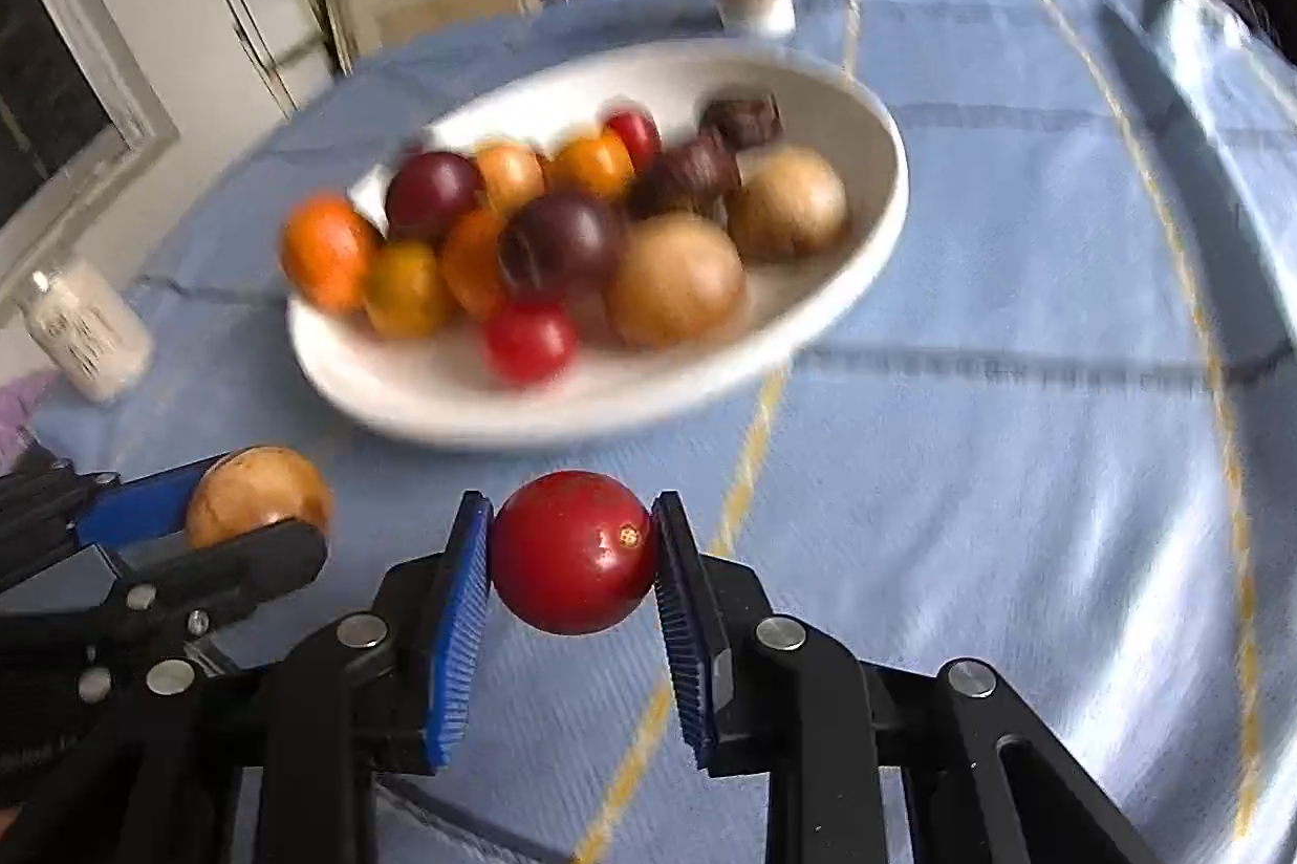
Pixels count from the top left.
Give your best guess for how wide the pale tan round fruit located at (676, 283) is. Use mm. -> 44 millimetres
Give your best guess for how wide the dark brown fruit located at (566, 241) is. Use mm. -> 37 millimetres
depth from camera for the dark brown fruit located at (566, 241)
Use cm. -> 17.9 centimetres
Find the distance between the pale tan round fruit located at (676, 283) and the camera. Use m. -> 0.192 metres
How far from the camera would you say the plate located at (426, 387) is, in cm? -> 22.9 centimetres
